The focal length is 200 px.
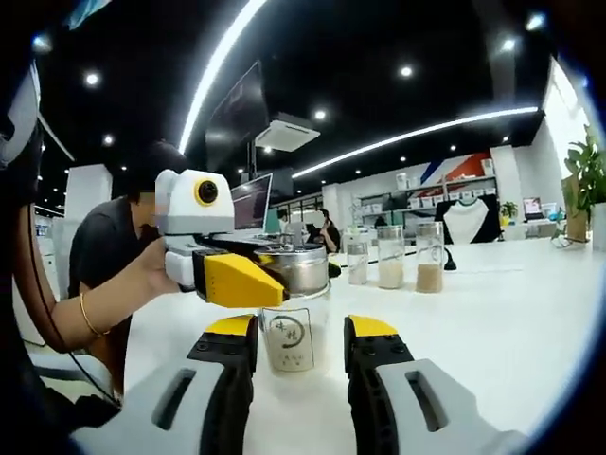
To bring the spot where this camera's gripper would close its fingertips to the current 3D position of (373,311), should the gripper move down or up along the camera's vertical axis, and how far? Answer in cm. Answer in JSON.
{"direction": "down", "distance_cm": 6.8}

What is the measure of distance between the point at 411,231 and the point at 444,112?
300.4cm

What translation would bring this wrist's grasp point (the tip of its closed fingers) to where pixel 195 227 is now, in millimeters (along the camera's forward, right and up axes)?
(42, -109, 55)

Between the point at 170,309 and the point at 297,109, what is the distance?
3.368 meters

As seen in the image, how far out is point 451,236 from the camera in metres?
0.911

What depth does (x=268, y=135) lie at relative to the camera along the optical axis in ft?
10.138

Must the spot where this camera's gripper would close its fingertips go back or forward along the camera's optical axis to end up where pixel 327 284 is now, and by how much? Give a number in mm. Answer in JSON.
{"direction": "back", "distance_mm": 20}

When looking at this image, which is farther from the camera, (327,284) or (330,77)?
(330,77)

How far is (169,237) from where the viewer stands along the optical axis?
14.9 cm

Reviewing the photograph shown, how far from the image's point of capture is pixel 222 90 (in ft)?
7.140

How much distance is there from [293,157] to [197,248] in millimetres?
5061

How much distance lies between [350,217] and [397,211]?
6.962 ft

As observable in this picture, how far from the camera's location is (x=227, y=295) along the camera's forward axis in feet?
0.303

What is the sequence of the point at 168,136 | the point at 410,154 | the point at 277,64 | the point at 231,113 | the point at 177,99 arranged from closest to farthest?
the point at 231,113
the point at 277,64
the point at 177,99
the point at 168,136
the point at 410,154

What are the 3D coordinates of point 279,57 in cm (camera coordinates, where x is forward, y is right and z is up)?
(173.9, -23.9, 204.2)

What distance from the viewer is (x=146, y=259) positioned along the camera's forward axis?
167 mm

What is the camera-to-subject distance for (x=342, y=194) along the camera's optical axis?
5788 mm

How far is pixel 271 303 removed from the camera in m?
0.084

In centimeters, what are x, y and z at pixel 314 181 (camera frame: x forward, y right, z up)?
(587.0, 45.3, 138.0)

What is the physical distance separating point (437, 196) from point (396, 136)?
203.3cm

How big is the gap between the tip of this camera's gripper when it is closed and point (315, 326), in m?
0.029

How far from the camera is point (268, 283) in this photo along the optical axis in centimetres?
8.5

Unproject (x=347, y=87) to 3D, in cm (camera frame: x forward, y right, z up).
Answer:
(236.6, 71.5, 207.1)

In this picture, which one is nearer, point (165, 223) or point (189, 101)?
point (165, 223)

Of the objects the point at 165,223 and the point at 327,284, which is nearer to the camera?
the point at 327,284

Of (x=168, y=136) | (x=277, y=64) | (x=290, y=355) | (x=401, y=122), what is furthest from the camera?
(x=401, y=122)

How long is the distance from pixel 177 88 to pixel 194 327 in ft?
9.877
